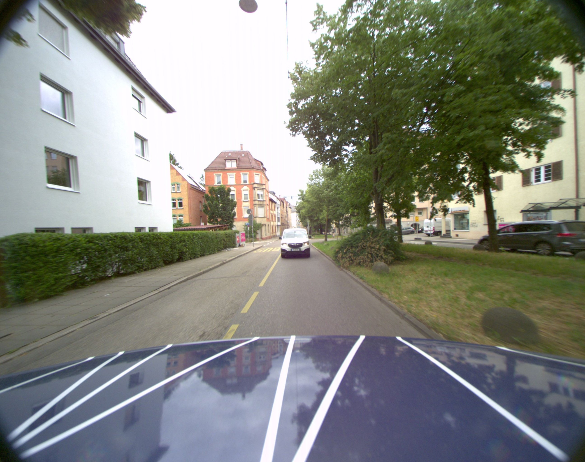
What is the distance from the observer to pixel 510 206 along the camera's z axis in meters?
17.6

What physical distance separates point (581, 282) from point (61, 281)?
12.7m

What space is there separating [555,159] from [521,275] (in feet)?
53.6

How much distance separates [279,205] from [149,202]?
51417 mm

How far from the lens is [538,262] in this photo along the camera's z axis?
6792 millimetres

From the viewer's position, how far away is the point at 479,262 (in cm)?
727

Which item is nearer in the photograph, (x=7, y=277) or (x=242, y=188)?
(x=7, y=277)

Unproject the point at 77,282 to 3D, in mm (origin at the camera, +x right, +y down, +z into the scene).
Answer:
(-6720, 1514, 6383)

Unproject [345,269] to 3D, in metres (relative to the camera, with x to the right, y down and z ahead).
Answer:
(1.90, 1.31, 7.47)

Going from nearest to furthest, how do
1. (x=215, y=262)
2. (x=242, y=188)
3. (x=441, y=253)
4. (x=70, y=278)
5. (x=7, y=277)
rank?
(x=7, y=277) < (x=70, y=278) < (x=441, y=253) < (x=215, y=262) < (x=242, y=188)

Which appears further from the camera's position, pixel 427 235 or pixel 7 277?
pixel 427 235

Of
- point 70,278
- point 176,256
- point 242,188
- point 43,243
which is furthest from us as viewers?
point 242,188

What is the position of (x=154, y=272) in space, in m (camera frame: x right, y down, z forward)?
(-6.25, 1.75, 9.24)

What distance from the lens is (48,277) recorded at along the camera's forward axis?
5291 mm

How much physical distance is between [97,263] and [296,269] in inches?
272

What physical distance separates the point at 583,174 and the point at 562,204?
3839 mm

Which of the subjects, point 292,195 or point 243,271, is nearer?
point 243,271

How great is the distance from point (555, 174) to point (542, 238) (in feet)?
30.9

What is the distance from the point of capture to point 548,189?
14.9 m

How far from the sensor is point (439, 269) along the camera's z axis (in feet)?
21.6

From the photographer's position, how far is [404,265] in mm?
7726

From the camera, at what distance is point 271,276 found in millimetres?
7853

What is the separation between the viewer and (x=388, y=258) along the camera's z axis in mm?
7509
